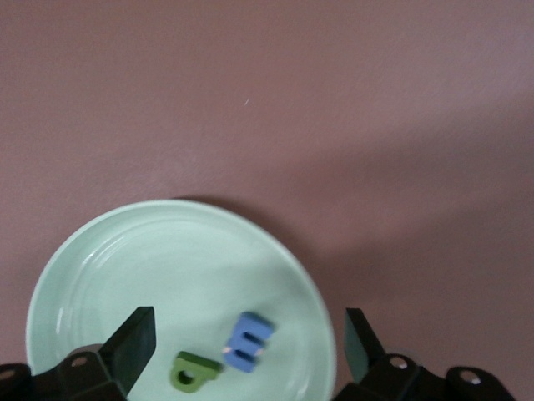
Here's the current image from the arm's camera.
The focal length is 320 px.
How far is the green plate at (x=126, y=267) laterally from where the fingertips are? left by 8.9 cm
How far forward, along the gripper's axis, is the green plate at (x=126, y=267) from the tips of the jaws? 6.0 cm
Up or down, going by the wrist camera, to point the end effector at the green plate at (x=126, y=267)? up
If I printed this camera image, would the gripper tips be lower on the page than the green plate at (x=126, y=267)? yes
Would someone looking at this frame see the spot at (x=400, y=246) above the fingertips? yes
